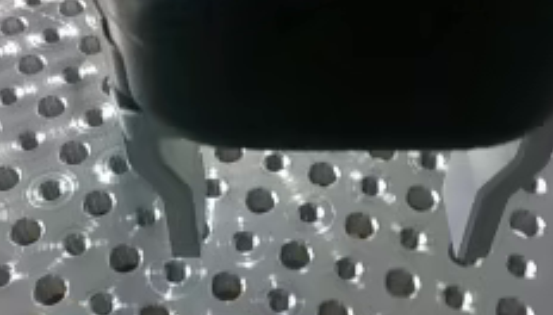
depth reading for the spot at pixel (284, 289) (cm):
18.2
depth reading for the spot at pixel (375, 175) (cm):
20.5
camera range to the spot at pixel (208, 211) (cm):
19.7
the spot at pixel (132, 177) z-depth (cm):
20.4
depth to the spot at pixel (72, 309) (cm):
17.9
distance from the spot at pixel (132, 177) to the spot at pixel (303, 215) (cm):
5.0
the spot at pixel (303, 215) camera range (cm):
19.8
